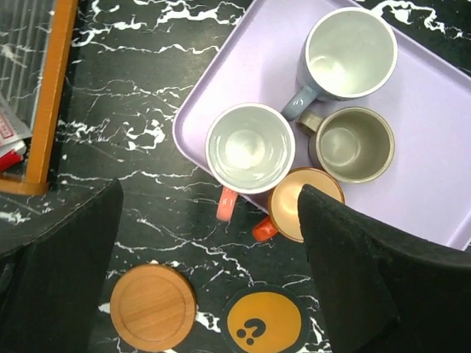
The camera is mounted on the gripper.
Query: Would a leftward sideways sweep of the gripper, in the camera's view, be the direction that could clip the blue-grey cup seen at <350, 50>?
Result: no
Query: Hooking the lilac tray seen at <433, 194> and towing it leftward across the picture would take it which way, away from the centre or toward the centre?
Result: toward the centre
Query: Could a small rightward step, from the camera's view, help line the gripper up with the blue-grey cup seen at <350, 50>?
Result: yes
